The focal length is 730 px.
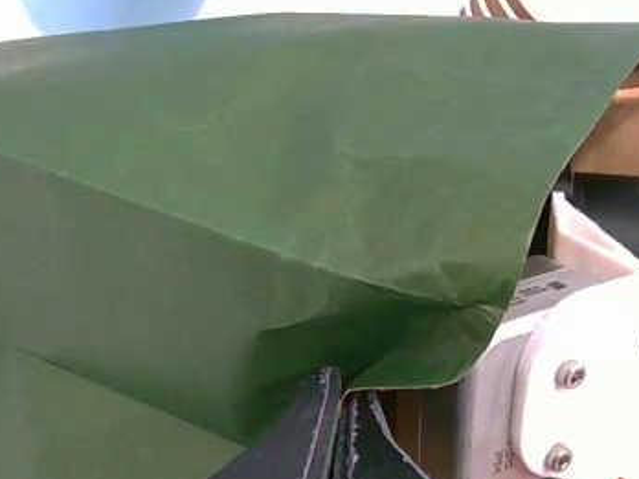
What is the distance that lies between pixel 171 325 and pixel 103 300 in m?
0.019

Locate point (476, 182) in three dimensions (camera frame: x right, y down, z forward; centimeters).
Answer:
(2.9, -1.0, 13.5)

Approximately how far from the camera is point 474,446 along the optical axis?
13.1 centimetres

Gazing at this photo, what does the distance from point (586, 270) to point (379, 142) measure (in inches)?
1.96

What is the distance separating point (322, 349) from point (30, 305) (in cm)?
7.8

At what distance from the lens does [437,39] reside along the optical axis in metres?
0.168

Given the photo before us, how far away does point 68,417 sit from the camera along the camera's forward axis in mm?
176

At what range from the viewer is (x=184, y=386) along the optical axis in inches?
6.16

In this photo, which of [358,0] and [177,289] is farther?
[358,0]

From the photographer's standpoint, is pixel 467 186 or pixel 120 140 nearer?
pixel 467 186

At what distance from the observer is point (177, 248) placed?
0.148 m

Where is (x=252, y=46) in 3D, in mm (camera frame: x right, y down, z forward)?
(-16, -45, 178)

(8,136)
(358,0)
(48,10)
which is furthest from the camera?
(358,0)

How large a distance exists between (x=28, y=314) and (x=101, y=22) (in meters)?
0.309

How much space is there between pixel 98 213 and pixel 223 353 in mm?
41

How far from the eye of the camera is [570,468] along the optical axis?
135 mm

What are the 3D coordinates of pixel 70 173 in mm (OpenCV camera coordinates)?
(-53, -14, 160)

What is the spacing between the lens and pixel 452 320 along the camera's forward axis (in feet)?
0.412

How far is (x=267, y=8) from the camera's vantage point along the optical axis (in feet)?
1.975

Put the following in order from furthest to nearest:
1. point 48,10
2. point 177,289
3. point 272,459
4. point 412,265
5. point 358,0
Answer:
point 358,0
point 48,10
point 177,289
point 412,265
point 272,459

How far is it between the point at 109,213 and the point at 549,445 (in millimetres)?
101

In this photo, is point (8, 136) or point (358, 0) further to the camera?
point (358, 0)

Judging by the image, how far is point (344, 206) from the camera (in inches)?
5.59
